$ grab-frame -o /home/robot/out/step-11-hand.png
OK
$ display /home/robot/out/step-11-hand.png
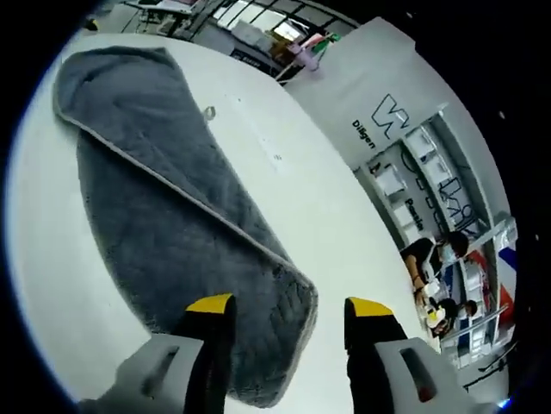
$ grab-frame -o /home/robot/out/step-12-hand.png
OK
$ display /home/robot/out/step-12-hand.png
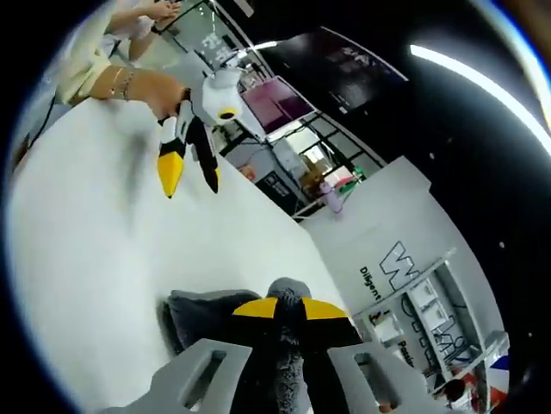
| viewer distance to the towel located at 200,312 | 16.0 cm. |
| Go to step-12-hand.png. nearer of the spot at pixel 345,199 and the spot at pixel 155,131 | The spot at pixel 155,131. |
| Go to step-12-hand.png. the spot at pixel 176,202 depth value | 25.6 cm. |
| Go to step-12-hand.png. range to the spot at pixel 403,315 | 184.5 cm. |
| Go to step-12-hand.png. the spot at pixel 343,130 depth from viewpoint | 430.6 cm. |
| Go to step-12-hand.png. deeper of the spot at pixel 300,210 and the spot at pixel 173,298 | The spot at pixel 300,210. |
